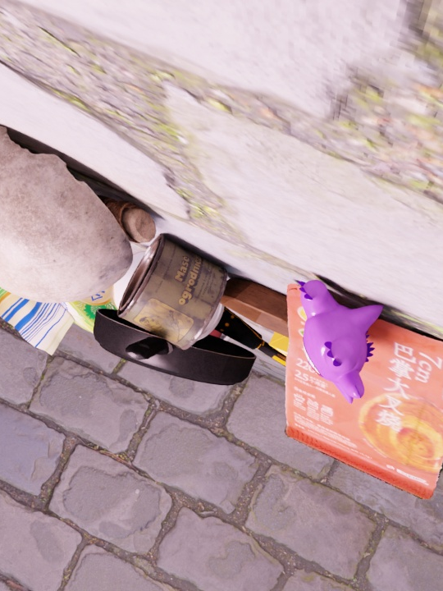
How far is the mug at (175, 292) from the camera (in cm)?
84.2
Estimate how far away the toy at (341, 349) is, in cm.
58.0
